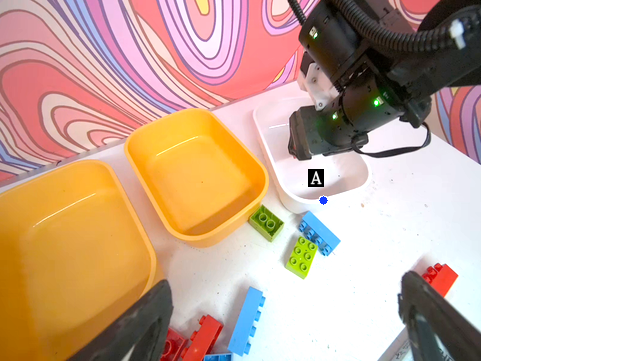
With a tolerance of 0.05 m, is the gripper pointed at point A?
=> No
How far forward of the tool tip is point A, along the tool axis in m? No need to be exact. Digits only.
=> 0.19
